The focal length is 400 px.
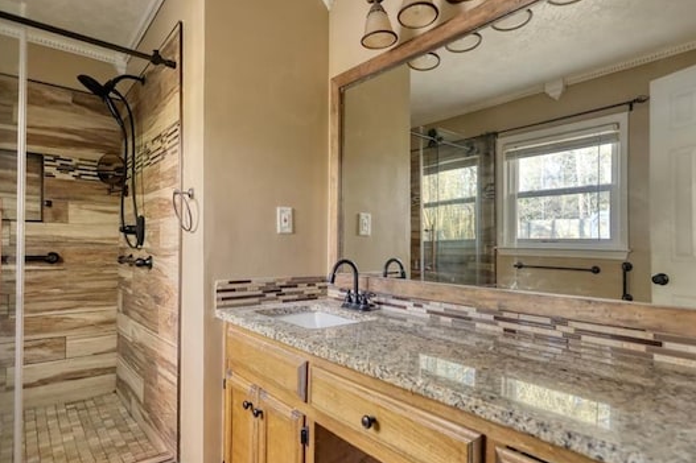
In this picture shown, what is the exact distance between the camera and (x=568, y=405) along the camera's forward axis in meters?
0.76

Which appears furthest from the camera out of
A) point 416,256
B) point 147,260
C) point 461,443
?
point 147,260

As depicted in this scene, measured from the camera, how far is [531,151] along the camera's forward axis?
1400mm

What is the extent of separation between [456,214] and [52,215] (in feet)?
9.22

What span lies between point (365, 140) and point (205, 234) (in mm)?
931

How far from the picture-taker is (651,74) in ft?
3.66

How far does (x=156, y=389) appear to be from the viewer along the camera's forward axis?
2.26 meters

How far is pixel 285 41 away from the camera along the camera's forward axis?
2037 mm

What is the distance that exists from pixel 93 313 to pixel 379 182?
96.1 inches

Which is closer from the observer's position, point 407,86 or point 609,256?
point 609,256

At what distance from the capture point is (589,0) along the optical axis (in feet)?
3.97

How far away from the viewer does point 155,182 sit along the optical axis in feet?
7.84

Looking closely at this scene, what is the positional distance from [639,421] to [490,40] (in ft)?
4.30

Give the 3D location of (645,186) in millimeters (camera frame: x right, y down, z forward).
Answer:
(855, -129, 1116)

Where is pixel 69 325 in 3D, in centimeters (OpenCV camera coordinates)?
(-201, 68, 291)

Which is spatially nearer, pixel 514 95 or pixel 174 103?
pixel 514 95

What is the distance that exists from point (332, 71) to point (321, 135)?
0.35m

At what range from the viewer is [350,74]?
2037mm

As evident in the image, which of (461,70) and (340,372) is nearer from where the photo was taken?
(340,372)

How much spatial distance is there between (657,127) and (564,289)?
0.53 metres

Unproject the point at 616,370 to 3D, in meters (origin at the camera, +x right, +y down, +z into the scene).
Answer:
(0.67, 0.34, 0.96)

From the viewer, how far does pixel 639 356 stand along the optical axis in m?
1.02

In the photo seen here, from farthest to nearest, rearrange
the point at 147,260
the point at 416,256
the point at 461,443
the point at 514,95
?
1. the point at 147,260
2. the point at 416,256
3. the point at 514,95
4. the point at 461,443
